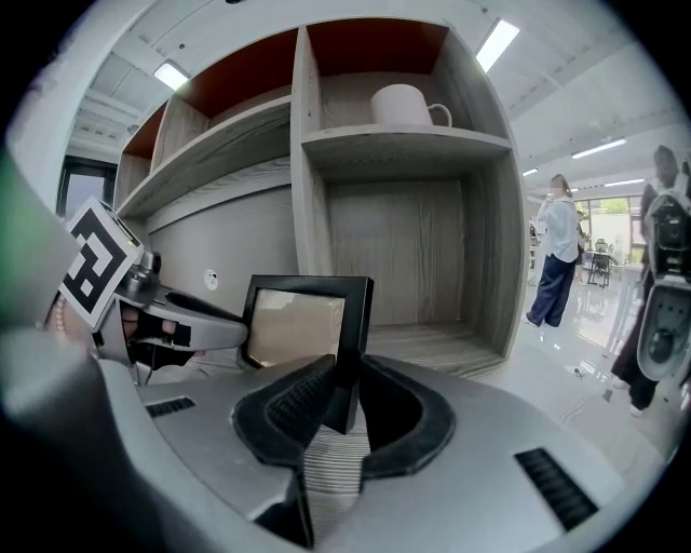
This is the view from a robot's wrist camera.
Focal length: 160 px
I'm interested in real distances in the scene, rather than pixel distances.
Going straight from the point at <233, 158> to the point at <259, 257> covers 0.191 m.
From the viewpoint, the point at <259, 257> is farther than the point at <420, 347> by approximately 0.082 m.
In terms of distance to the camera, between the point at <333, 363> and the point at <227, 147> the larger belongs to the point at <227, 147>.
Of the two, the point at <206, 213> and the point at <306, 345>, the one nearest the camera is the point at <306, 345>.
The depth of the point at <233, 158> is 0.210 m.
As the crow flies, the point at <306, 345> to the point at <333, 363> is 0.034 m.
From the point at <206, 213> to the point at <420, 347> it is 0.509 m.
